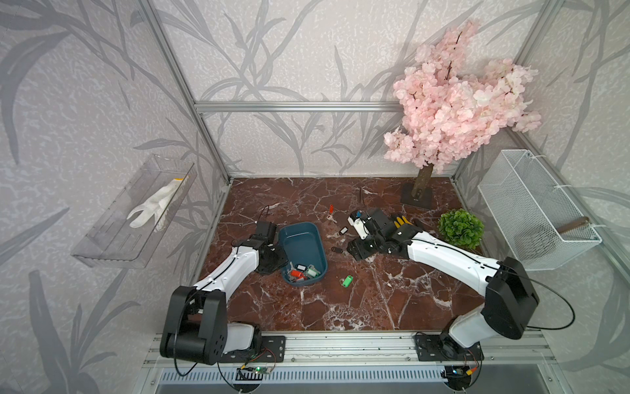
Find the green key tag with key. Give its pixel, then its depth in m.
(346, 282), 0.888 m
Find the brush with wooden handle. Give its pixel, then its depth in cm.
(586, 220), 60.6 cm
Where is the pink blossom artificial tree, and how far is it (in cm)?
(451, 103), 62.9 cm
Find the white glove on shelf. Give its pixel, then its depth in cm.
(158, 205), 64.4 cm
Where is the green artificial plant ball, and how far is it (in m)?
(461, 225), 0.877 m
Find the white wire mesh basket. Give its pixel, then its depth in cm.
(546, 232), 61.7 cm
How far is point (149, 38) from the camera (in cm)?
75.0
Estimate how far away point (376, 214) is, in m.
0.651
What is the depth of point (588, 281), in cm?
64.0
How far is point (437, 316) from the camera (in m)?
0.817
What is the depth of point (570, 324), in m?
0.402
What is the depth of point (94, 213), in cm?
58.2
